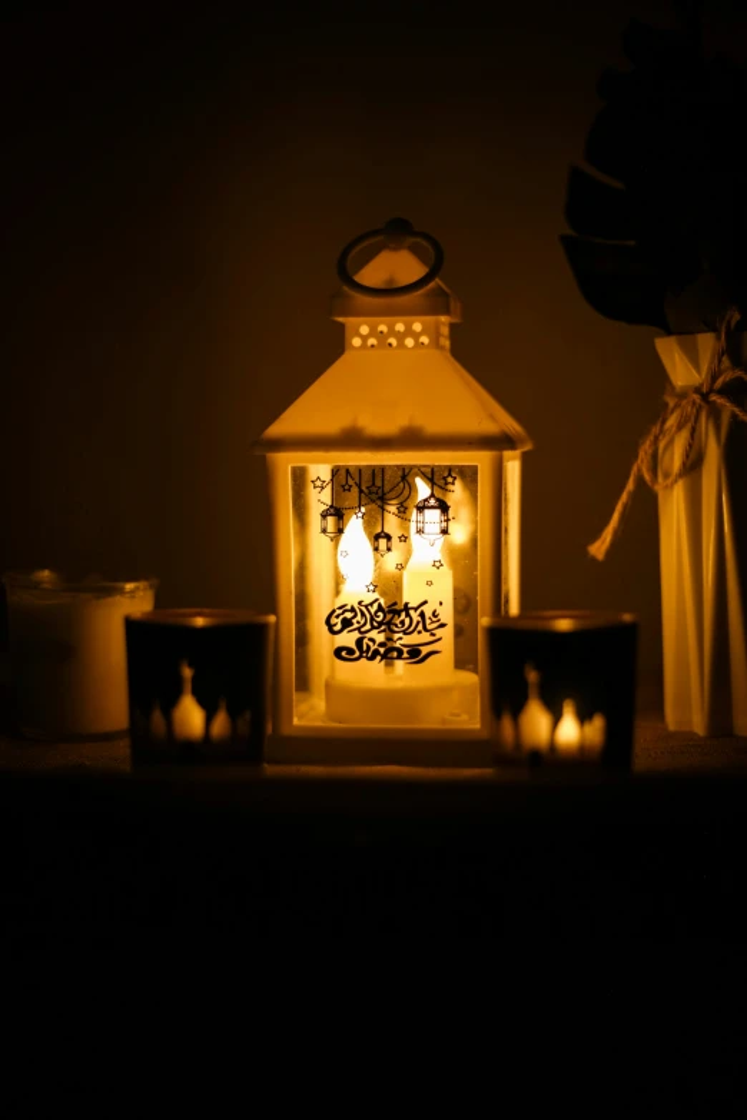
Tip to tip, the lantern glass panel seen at 385,598 measures about 13cm.
The true length of the white lantern seen at 389,528, not its pixel size, is 27cm.
The span of the lit candle inside lantern seen at 434,598 from edge to edge is 2cm.
The estimated width of the lantern roof dome seen at 398,374 is 11cm.
